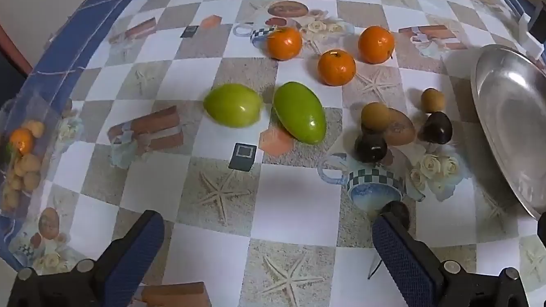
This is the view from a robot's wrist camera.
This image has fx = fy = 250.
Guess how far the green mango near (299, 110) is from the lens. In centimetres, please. 19.5 centimetres
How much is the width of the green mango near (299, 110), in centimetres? 3.5 centimetres
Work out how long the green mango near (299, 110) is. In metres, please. 0.056 metres
